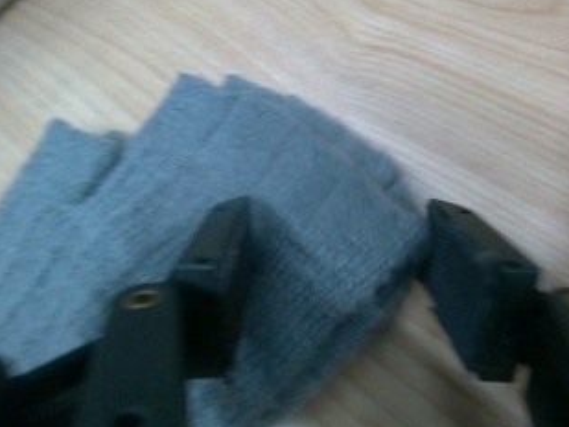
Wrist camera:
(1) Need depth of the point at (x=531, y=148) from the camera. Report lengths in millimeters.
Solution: That's 114 millimeters.
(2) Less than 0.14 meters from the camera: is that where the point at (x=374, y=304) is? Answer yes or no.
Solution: Yes
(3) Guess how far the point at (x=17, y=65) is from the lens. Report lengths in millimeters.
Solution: The point at (x=17, y=65) sits about 174 millimeters away.
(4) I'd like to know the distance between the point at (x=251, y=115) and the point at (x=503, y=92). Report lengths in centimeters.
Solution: That's roughly 8.0 centimeters.
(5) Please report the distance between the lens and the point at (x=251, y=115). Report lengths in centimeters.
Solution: Depth: 10.5 centimeters.
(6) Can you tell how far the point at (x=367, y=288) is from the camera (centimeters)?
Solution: About 8.0 centimeters from the camera.
